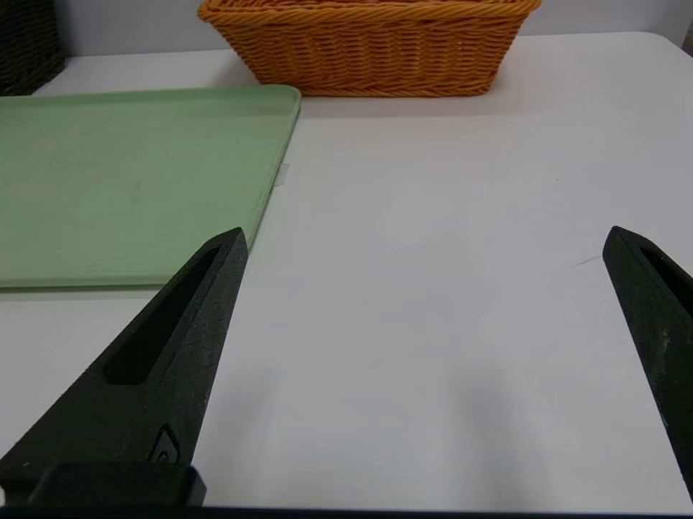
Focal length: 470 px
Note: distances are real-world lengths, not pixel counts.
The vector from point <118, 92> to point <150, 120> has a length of 0.069 m.
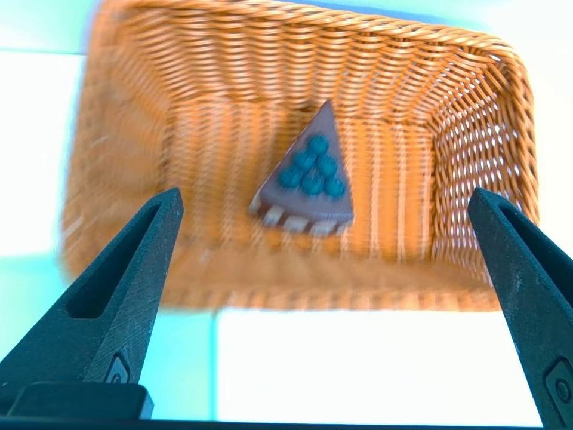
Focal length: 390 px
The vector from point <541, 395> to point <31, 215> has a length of 0.332 m.
